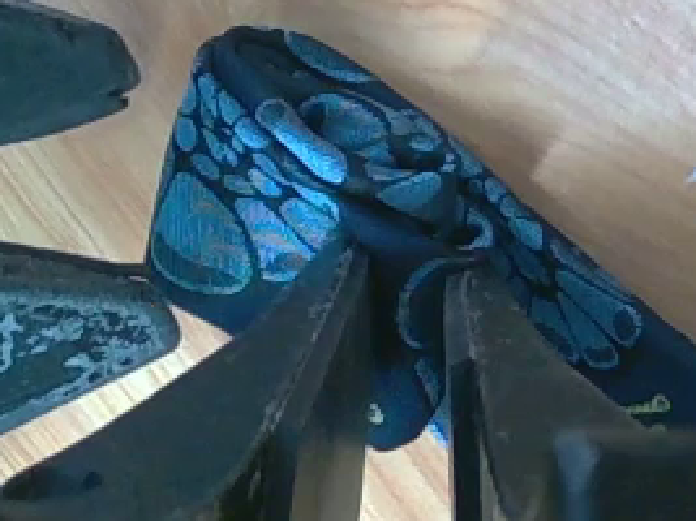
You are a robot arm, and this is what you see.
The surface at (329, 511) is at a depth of 10.8 centimetres.
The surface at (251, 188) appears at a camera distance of 15.0 centimetres.
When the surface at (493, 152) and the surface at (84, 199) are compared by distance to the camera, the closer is the surface at (493, 152).
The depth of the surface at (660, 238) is 13.4 centimetres.
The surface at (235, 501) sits 7.0 centimetres from the camera.
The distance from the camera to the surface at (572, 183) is 14.0 centimetres.
